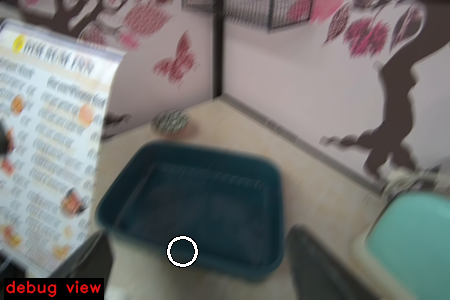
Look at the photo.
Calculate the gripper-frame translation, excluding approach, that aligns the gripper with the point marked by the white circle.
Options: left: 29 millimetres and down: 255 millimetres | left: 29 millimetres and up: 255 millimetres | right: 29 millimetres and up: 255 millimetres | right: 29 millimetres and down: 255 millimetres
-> left: 29 millimetres and down: 255 millimetres
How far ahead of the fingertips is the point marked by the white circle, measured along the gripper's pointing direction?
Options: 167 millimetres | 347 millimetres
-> 167 millimetres
